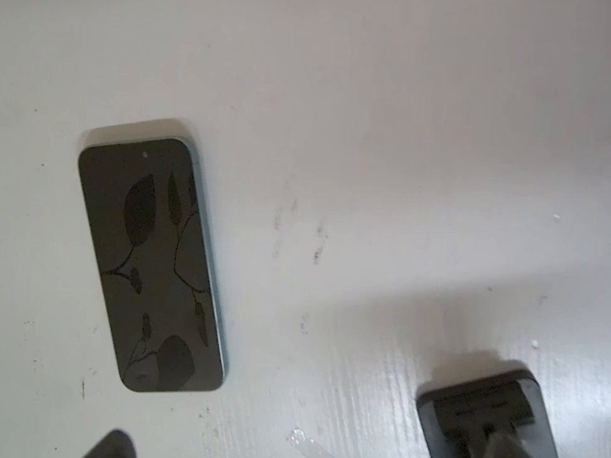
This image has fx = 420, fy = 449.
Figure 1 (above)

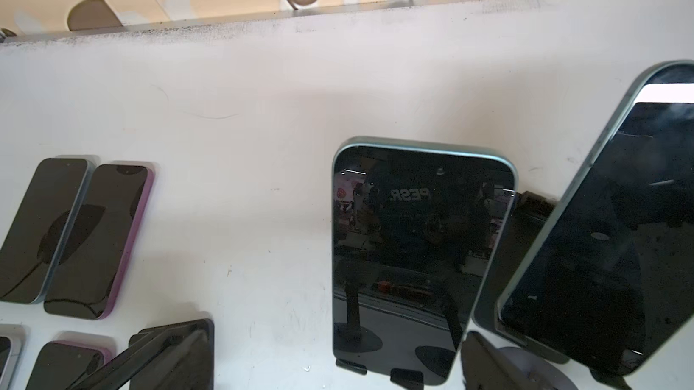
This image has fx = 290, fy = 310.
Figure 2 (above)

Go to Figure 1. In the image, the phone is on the left.
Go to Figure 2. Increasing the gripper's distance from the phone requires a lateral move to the right.
